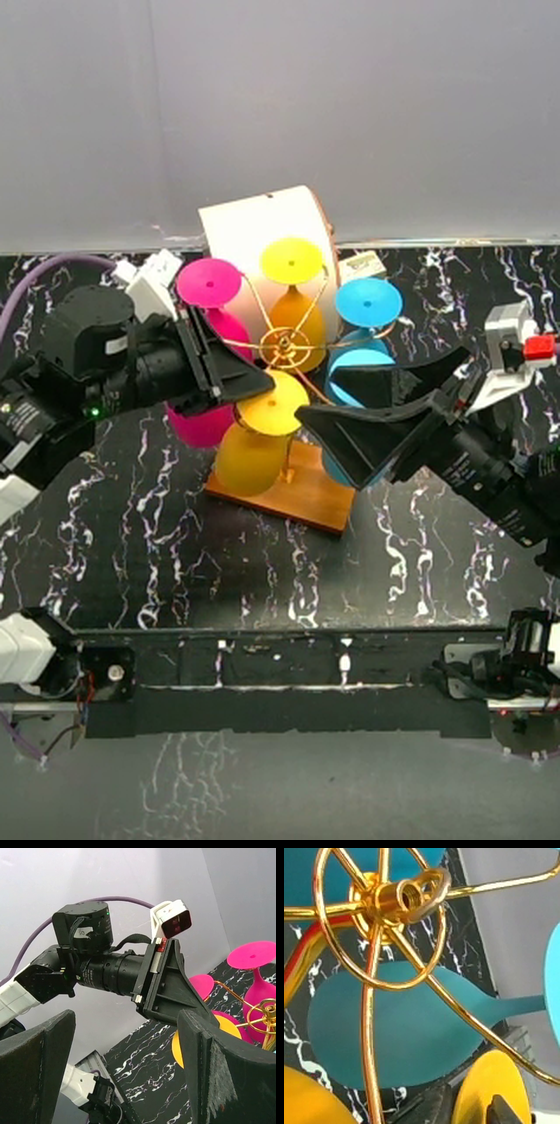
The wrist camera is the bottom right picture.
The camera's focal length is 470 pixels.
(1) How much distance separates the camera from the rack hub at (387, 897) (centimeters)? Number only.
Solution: 15.3
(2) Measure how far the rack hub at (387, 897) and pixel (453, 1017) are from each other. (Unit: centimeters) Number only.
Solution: 11.0
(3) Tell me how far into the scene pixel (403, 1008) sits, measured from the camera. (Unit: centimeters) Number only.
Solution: 25.5
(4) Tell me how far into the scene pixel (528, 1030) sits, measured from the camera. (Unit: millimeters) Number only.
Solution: 841
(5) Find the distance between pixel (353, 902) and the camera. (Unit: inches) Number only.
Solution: 6.1
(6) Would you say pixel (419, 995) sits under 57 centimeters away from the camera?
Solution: Yes.
